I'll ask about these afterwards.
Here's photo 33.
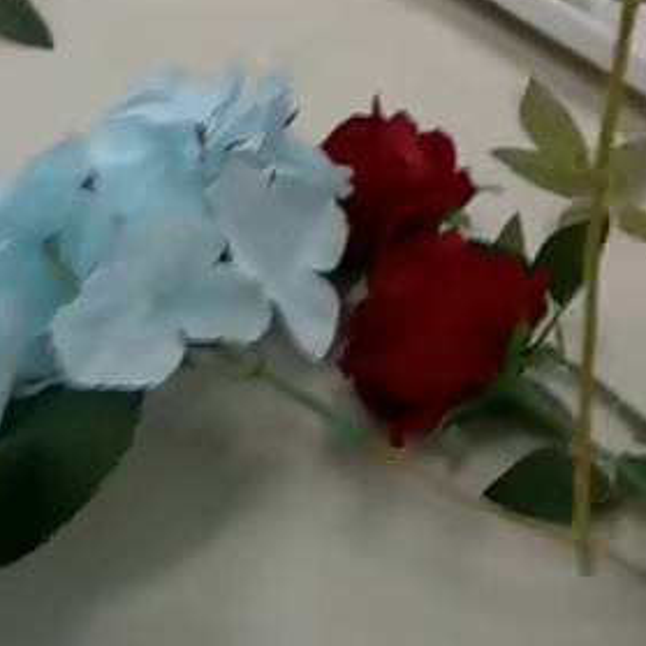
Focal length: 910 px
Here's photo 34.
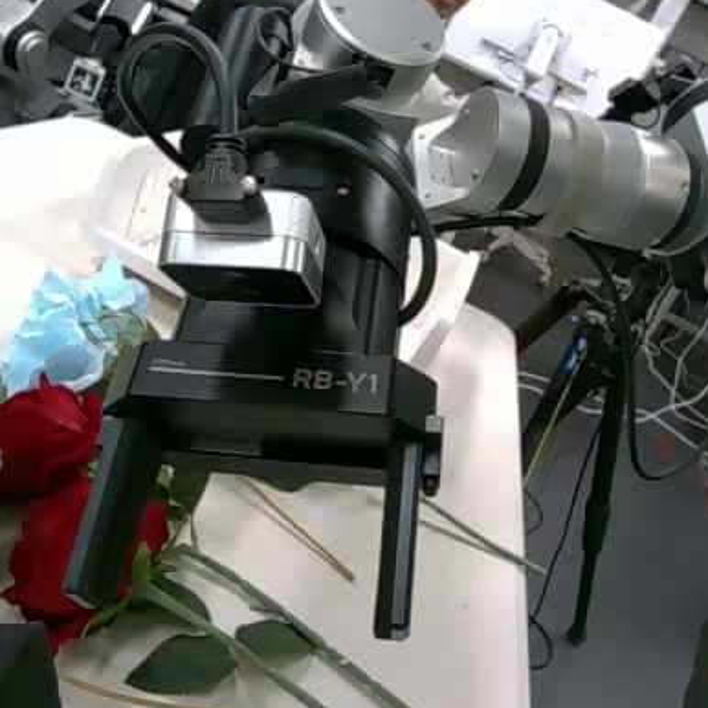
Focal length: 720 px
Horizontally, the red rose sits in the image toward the left.
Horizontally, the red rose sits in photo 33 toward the right.
